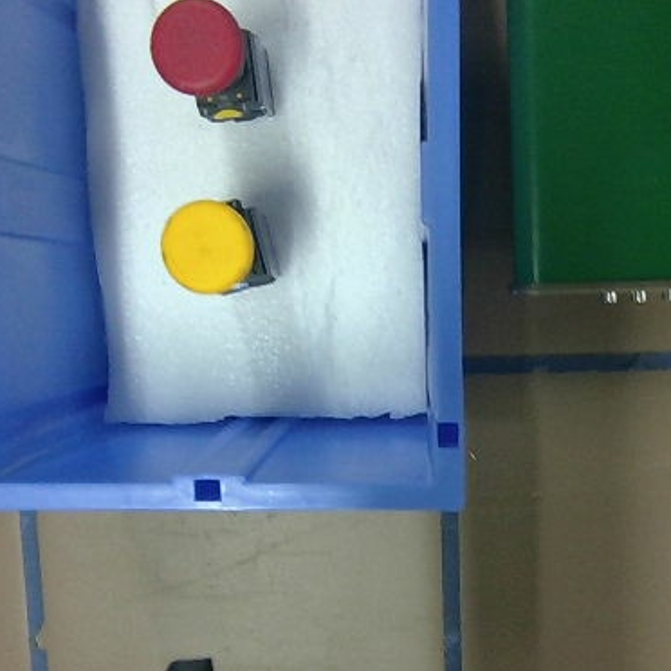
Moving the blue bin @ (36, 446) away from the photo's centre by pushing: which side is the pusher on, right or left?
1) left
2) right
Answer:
2
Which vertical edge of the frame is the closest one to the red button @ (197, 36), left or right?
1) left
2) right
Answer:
1
